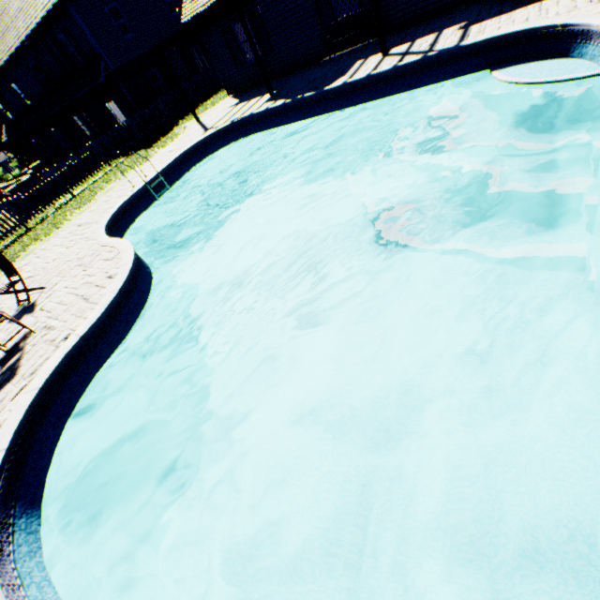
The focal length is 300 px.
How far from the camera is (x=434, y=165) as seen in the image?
786 cm

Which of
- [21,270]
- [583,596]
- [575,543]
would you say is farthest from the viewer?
[21,270]

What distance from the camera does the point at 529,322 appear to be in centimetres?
505

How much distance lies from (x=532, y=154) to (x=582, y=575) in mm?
6707

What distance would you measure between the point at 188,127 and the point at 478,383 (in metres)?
17.3

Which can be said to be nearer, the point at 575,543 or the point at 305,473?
the point at 575,543

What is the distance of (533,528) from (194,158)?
46.4 feet

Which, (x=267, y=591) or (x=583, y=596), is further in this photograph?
(x=267, y=591)

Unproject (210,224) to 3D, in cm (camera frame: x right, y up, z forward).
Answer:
(-377, 318, 1263)

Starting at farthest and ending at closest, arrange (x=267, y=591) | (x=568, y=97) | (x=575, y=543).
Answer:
(x=568, y=97), (x=267, y=591), (x=575, y=543)

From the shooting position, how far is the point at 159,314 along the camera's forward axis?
6.85 m

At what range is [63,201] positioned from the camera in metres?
15.5

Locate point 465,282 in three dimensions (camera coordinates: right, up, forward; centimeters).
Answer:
(332, 35, 602)

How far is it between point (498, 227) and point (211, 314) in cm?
731

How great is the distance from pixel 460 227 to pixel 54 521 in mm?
8733

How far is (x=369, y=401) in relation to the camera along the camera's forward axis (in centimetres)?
519

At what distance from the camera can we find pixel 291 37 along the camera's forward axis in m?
13.4

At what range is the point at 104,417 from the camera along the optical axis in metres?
5.57

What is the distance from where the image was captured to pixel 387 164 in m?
9.80

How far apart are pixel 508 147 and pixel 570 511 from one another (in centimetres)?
652

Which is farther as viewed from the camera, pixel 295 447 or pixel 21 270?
pixel 21 270

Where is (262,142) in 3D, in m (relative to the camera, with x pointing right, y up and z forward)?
(-1.57, 6.51, 12.37)

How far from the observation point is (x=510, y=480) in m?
3.84
